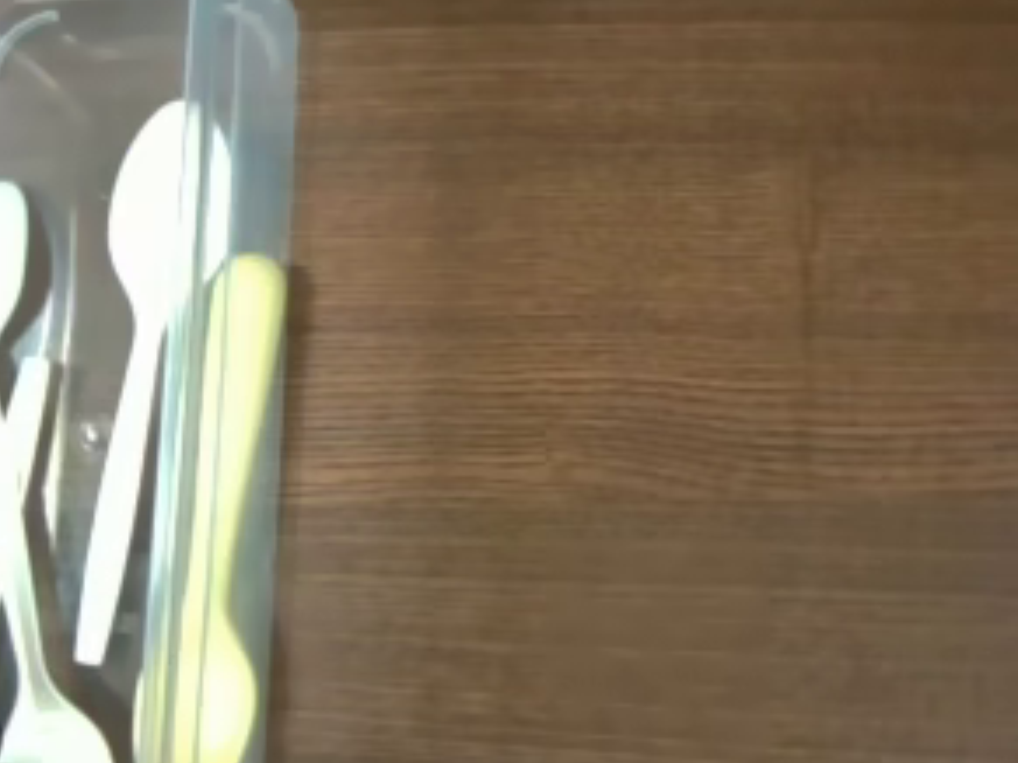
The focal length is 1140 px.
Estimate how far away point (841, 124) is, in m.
0.350
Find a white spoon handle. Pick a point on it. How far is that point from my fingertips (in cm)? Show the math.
Where the fingertips would meet: pixel (533, 687), depth ≈ 9.5 cm
White spoon handle: pixel (92, 603), depth ≈ 33.5 cm
Forward = object depth - fingertip depth = 33.5 - 9.5 = 24.0 cm
Right of the fingertips ≈ -13.1 cm
Down from the fingertips ≈ 6.4 cm
Distance = sqrt(forward^2 + right^2 + down^2) = sqrt(24.0^2 + (-13.1)^2 + 6.4^2) = 28.1 cm
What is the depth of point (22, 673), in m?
0.327
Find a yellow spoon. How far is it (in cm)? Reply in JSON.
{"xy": [215, 677], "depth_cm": 31.6}
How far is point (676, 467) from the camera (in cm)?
33.2
